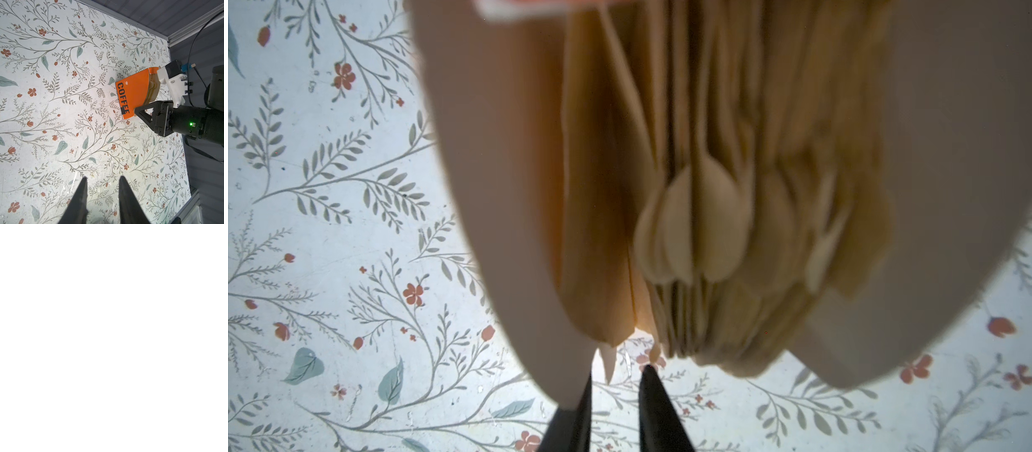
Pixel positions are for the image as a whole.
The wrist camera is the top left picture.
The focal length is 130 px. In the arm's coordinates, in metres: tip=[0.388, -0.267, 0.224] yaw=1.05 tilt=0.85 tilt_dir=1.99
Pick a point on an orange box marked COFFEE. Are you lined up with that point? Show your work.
Orange box marked COFFEE: at (134, 93)
Spot straight below the gripper: (45, 155)
Gap right in the image ~ 0.201 m
Gap up in the image ~ 0.143 m
Image right, in the arm's axes = (cos(yaw), sin(yaw)) = (cos(1.05), sin(1.05)) = (0.498, 0.867)
Image up, in the arm's axes = (-sin(yaw), cos(yaw)) = (-0.867, 0.498)
Move = gap right * image right + gap up * image up = 0.201 * (0.498, 0.867) + 0.143 * (-0.867, 0.498) = (-0.024, 0.245) m
New position = tip + move = (0.388, -0.267) + (-0.024, 0.245) = (0.364, -0.022) m
Distance to move = sqrt((-0.024)**2 + 0.245**2) = 0.246 m
Lined up (within 0.02 m)? 0.246 >= 0.02, so no
